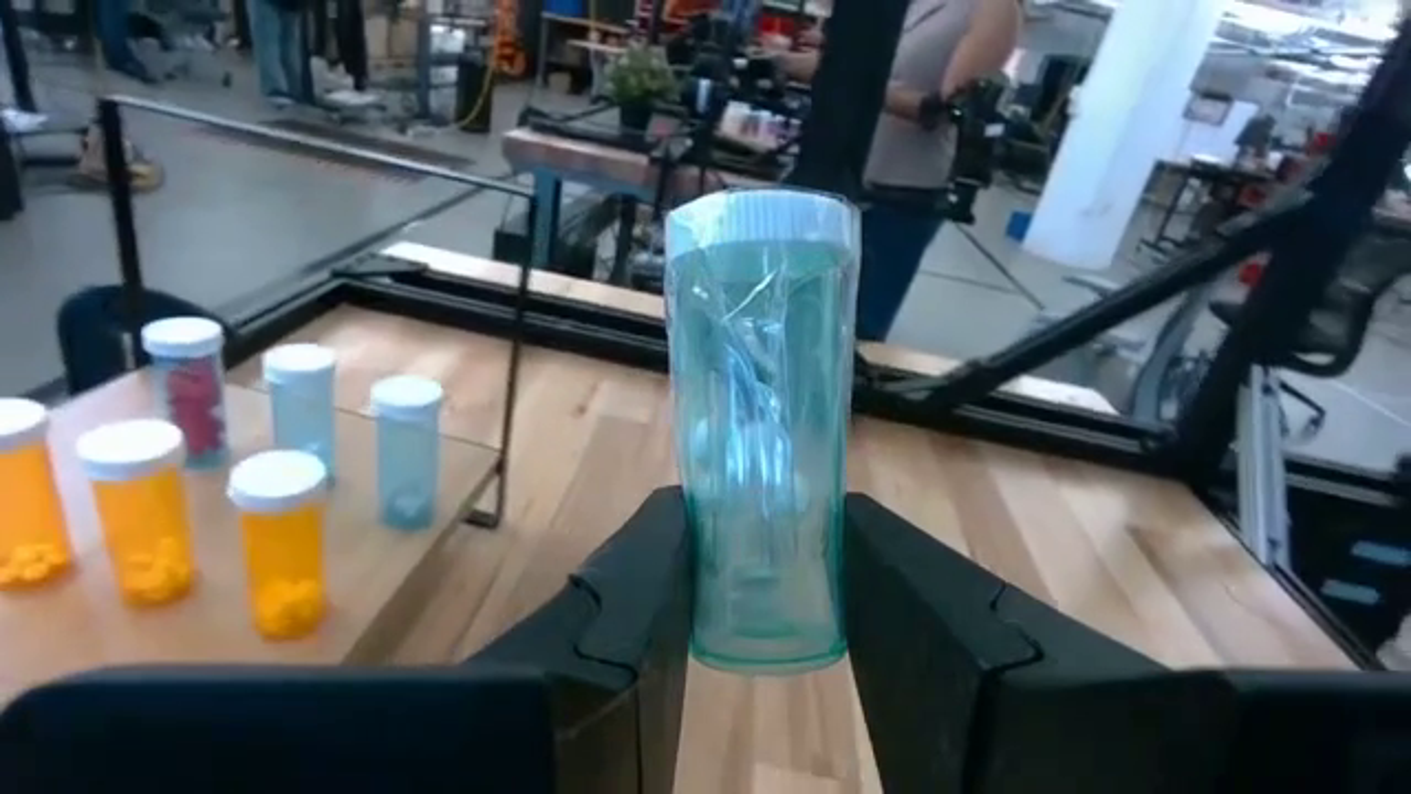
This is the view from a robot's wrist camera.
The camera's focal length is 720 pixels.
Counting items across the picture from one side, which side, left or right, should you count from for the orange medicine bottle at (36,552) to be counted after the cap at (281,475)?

right

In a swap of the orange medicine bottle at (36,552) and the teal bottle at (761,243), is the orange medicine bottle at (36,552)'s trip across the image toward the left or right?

right

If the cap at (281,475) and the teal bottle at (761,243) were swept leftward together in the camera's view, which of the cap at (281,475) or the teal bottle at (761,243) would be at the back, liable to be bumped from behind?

the teal bottle

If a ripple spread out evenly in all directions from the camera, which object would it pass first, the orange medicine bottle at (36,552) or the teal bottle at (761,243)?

the teal bottle

